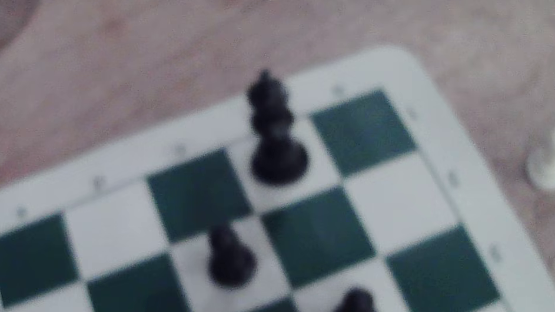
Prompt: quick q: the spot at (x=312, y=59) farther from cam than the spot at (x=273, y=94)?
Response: Yes.

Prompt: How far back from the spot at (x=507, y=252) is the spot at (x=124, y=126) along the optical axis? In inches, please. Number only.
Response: 2.0

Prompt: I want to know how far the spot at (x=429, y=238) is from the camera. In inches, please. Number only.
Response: 11.1

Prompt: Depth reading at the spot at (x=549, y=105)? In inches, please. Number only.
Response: 12.4

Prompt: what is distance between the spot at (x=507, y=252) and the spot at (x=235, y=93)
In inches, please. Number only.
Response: 5.6

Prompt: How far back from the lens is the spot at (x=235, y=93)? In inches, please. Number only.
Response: 13.1

